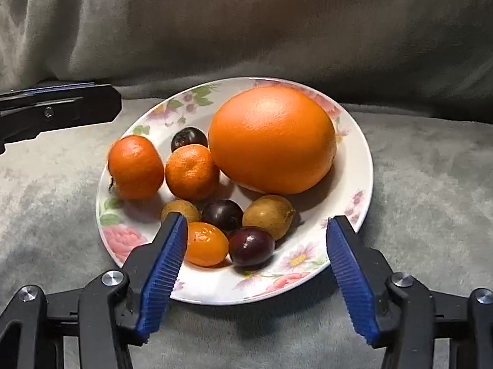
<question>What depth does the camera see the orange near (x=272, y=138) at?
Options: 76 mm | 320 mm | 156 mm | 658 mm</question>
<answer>156 mm</answer>
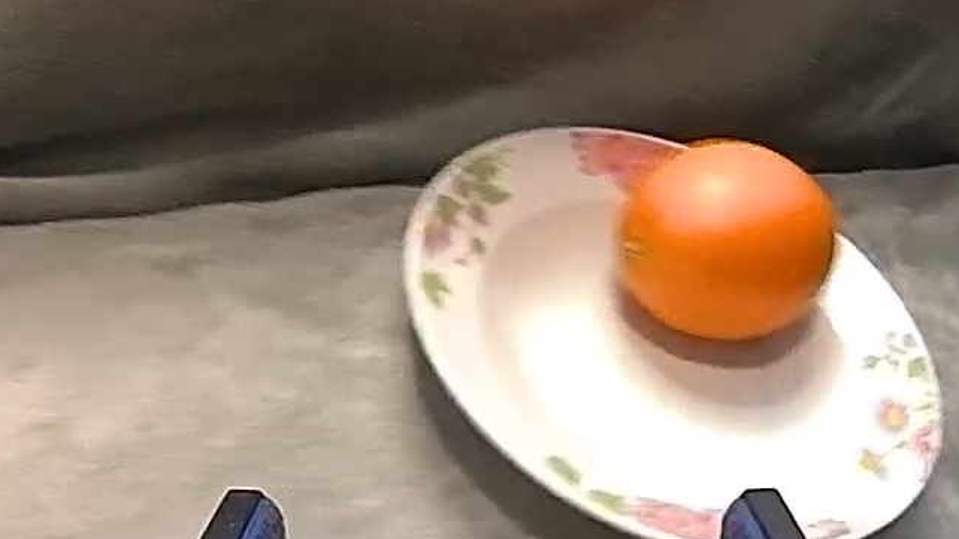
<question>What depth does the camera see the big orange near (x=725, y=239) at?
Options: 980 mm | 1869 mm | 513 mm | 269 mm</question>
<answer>269 mm</answer>
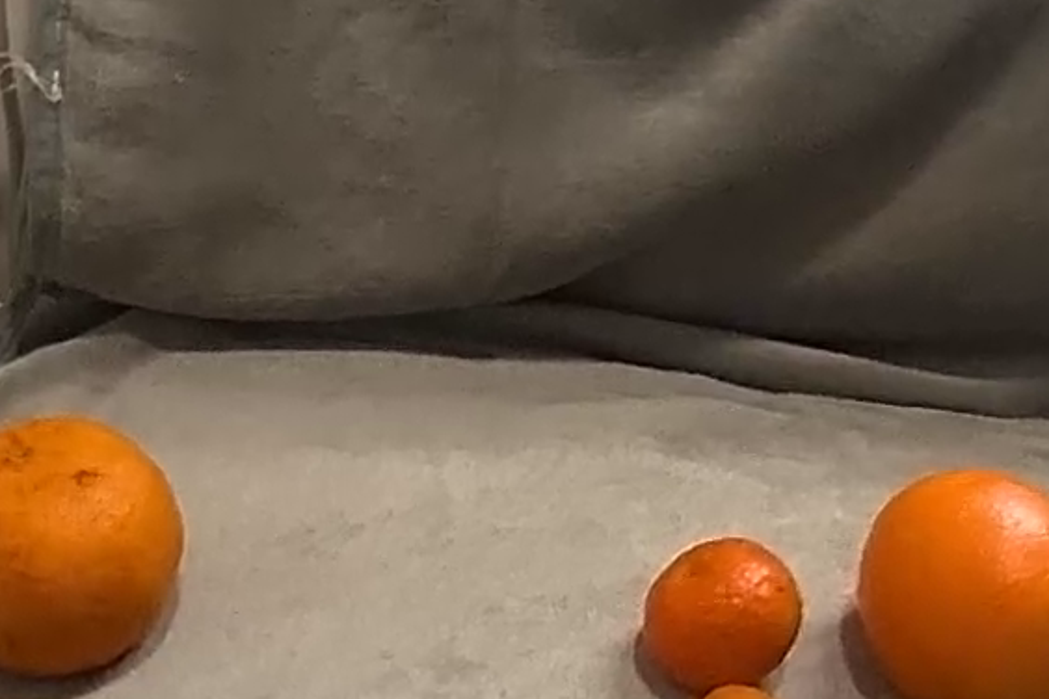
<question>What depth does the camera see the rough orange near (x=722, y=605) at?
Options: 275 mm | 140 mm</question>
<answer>275 mm</answer>
